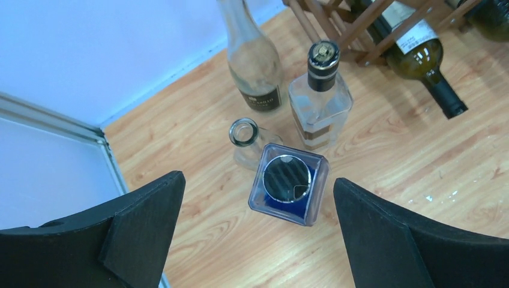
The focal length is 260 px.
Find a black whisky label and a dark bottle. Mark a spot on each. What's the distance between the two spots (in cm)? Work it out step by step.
Black whisky label: at (264, 103), depth ≈ 45.1 cm
Dark bottle: at (414, 56), depth ≈ 39.1 cm
Difference in the image plane ≈ 23.6 cm
Depth difference = 45.1 - 39.1 = 6.0 cm
Straight-line distance = sqrt(difference in the image plane^2 + depth difference^2) = sqrt(23.6^2 + 6.0^2) = 24.4 cm
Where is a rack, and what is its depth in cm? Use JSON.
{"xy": [361, 46], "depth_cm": 41.3}
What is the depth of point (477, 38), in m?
0.48
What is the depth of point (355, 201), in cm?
11.4
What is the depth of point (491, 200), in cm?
41.9
